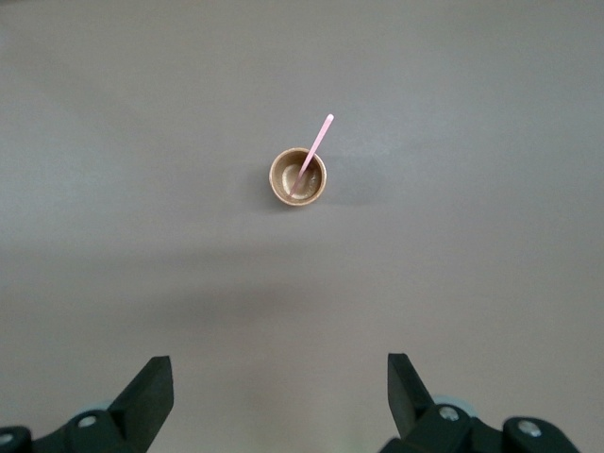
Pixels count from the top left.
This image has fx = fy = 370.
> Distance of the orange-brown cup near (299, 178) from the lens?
22.8 in
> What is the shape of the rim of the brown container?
The rim of the brown container is round.
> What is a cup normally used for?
Holding drinks
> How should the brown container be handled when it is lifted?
Grip it gently and keep it upright.
